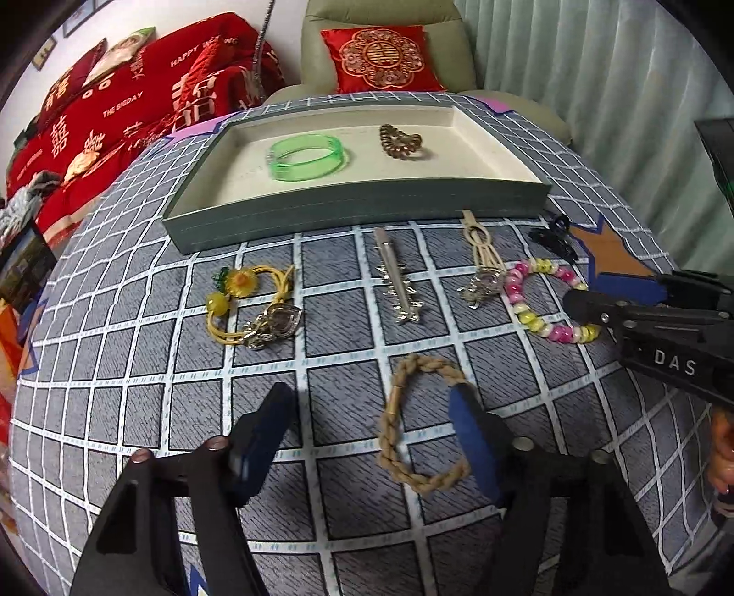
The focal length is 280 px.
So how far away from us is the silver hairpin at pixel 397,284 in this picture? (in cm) 15.2 cm
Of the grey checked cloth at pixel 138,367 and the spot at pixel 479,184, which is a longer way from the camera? The spot at pixel 479,184
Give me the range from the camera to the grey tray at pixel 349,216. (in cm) 17.8 cm
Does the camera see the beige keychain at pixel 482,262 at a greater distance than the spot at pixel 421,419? Yes
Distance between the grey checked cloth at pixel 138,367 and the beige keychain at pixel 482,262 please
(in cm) 22.6 cm
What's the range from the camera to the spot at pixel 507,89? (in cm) 83.6 cm
